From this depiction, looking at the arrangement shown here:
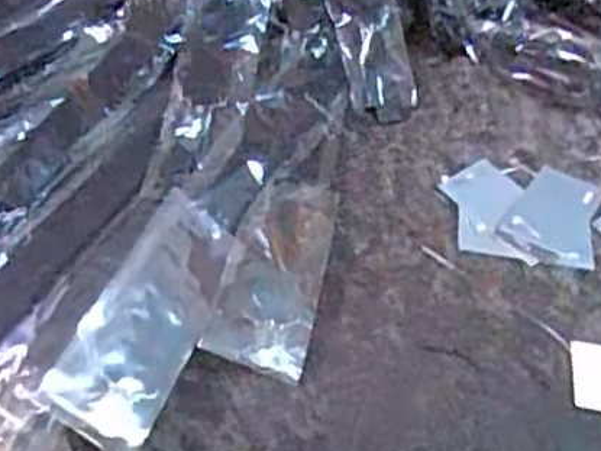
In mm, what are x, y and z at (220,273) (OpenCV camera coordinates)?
(-41, 24, 447)

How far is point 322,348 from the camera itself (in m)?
0.439

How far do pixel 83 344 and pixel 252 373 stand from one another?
0.271 feet

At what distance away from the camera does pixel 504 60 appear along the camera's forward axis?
0.625 m

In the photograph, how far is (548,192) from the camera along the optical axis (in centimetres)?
52.8

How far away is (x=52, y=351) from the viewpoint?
15.57 inches

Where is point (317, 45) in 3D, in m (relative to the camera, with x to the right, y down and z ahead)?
(0.011, -0.115, 0.567)

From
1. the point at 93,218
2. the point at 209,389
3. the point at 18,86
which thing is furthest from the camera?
the point at 18,86

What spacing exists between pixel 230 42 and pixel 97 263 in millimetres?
184

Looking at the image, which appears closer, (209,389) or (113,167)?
(209,389)

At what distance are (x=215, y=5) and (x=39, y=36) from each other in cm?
11.6

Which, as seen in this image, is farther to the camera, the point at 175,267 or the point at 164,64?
the point at 164,64

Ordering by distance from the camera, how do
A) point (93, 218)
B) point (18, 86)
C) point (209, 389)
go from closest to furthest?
point (209, 389)
point (93, 218)
point (18, 86)

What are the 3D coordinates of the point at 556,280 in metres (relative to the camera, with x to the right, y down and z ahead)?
(0.135, 0.029, 0.487)

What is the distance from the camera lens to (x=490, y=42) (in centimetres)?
63.2

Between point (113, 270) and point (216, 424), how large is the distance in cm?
9.0

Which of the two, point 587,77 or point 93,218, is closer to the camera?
point 93,218

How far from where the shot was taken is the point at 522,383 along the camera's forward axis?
44.2 cm

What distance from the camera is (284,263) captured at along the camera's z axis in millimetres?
465

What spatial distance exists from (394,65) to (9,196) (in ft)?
0.865

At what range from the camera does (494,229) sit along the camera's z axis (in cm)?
50.0

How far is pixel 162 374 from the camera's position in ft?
1.334

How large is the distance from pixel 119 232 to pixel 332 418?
0.142 m
